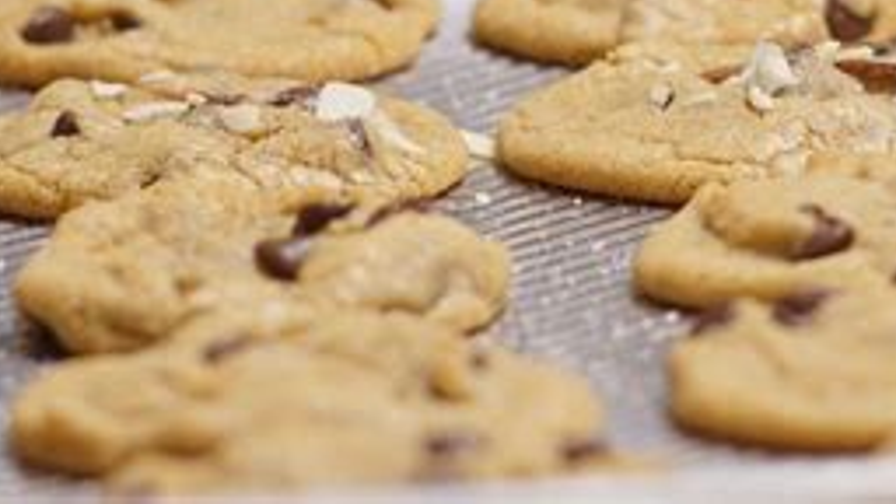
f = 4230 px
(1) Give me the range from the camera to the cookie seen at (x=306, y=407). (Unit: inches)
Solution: 20.5 in
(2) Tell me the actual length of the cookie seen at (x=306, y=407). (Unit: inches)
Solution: 2.9 in
